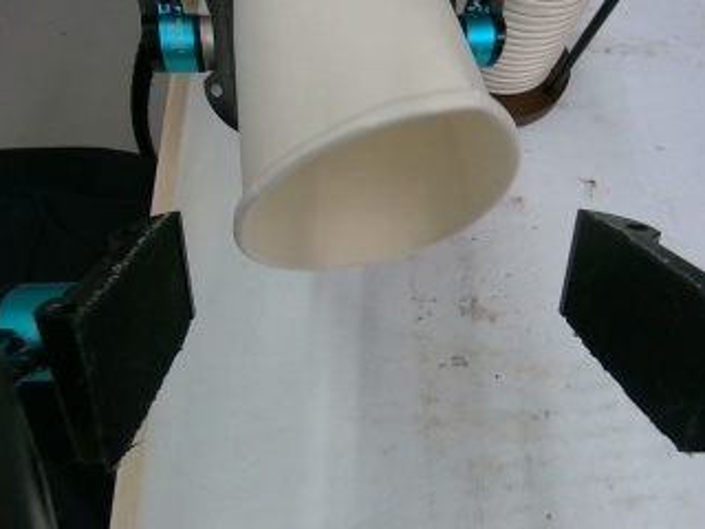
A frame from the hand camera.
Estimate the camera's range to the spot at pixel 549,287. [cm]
27.5 cm
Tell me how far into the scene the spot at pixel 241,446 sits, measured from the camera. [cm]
23.5 cm
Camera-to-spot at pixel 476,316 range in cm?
26.6 cm
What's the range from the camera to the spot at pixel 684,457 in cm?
24.4 cm
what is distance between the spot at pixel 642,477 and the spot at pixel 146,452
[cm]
24.5 cm
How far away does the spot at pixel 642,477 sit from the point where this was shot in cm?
24.0 cm
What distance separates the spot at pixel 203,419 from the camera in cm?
23.9 cm
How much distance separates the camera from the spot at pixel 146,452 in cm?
23.2 cm
